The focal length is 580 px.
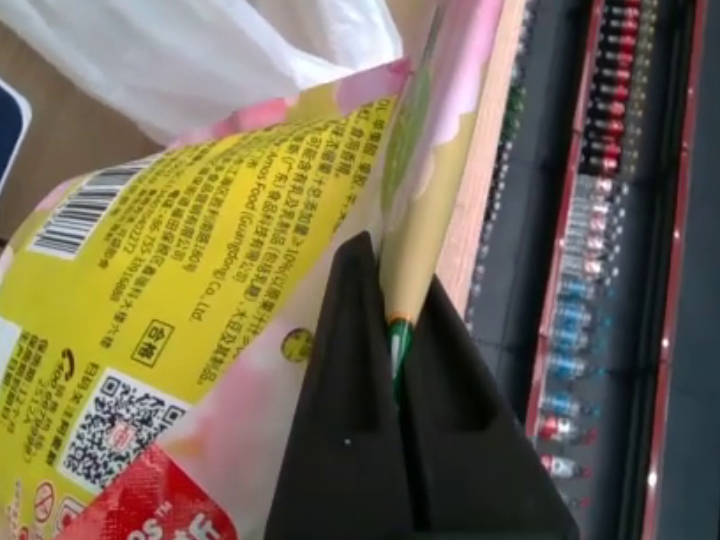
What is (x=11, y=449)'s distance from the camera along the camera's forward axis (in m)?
0.117

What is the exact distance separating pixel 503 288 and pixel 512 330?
134 millimetres

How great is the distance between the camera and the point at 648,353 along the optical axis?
1705 mm

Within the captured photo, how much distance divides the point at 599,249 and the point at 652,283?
0.577 feet

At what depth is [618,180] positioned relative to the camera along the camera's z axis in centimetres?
186.0

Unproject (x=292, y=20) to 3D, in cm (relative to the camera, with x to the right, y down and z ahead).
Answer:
(-4.5, -16.6, 39.0)

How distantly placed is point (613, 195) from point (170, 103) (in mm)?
1785

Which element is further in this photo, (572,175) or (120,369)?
(572,175)

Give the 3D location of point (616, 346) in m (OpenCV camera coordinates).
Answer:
(0.750, 0.227, 1.747)

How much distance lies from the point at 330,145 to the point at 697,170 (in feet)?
6.821

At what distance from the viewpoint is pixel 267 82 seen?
0.971 feet

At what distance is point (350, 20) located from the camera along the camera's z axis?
0.361m

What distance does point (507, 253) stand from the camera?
73.68 inches

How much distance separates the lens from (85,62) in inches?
10.86

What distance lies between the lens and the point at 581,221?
6.038 ft

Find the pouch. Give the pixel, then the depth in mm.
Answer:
(170, 306), 115 mm

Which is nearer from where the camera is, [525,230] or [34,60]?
[34,60]

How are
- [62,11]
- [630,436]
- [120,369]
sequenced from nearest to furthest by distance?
[120,369] → [62,11] → [630,436]
